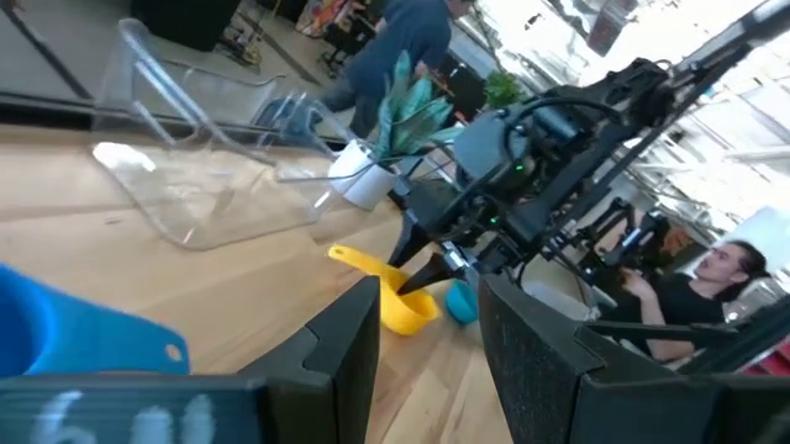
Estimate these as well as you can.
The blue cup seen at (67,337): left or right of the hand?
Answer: Left.
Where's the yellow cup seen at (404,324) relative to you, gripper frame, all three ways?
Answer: Left 4 mm; down 191 mm; forward 270 mm.
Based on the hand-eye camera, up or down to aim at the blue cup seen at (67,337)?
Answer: Down.
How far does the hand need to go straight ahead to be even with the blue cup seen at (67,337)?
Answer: 46 mm.
